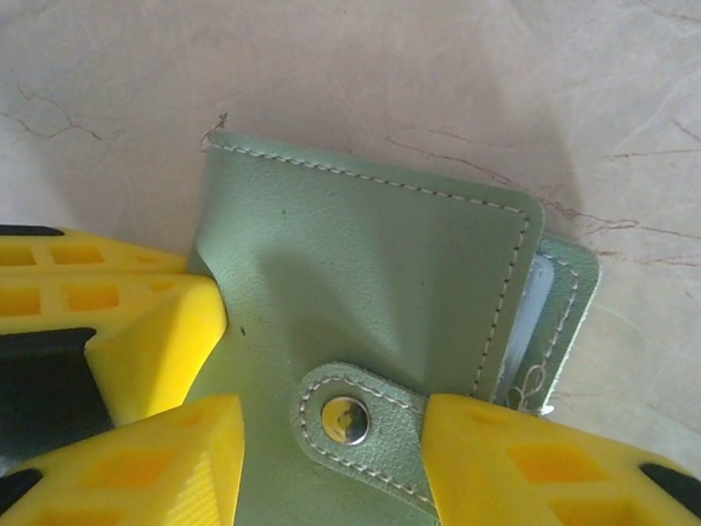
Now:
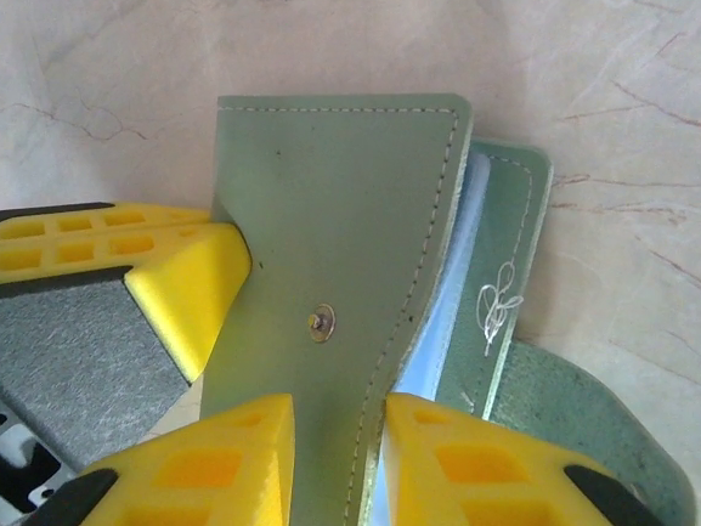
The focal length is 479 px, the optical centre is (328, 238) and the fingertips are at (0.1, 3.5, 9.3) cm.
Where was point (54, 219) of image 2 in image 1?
out of view
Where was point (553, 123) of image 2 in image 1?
[600, 161]
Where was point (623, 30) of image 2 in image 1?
[689, 63]
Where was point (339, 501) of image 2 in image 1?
out of view
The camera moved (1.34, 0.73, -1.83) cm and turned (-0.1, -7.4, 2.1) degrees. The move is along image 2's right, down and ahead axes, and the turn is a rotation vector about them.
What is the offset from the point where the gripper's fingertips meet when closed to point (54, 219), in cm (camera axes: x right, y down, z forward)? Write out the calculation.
In image 1: out of view, so can't triangulate
Estimated depth ≈ 12.4 cm
Right of the camera = (x − centre x) × depth ÷ focal length = (54 − 328) × 12.4 ÷ 479 = -7.1 cm
Down from the camera = (y − centre y) × depth ÷ focal length = (219 − 238) × 12.4 ÷ 479 = -0.5 cm
Offset = (right, down, depth) − fingertips = (-7.1, -0.5, 12.4) − (0.1, 3.5, 9.3) = (-7.2, -4.0, 3.1) cm
Between the fingers? no
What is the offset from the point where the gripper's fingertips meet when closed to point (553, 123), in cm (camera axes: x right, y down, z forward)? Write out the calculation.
In image 1: (600, 161)
Lens distortion: small
With the camera's turn undone = (600, 161) rotated by (0.1, 7.4, -2.1) degrees = (685, 141)
Disparity in x = 685 − 553 = 132 px
Pixels from centre = 685 − 328 = 357 px
Depth = (focal length × move right − pixels from centre × move ahead) ÷ disparity = (479 × 1.34 − 357 × (-1.83)) ÷ 132 = (641.86 − (-653.31)) ÷ 132 = 1295.17 ÷ 132 = 9.8 cm
Right of the camera = (x − centre x) × depth ÷ focal length = (553 − 328) × 9.8 ÷ 479 = 4.6 cm
Down from the camera = (y − centre y) × depth ÷ focal length = (123 − 238) × 9.8 ÷ 479 = -2.4 cm
Offset = (right, down, depth) − fingertips = (4.6, -2.4, 9.8) − (0.1, 3.5, 9.3) = (4.5, -5.9, 0.5) cm
Between the fingers? no
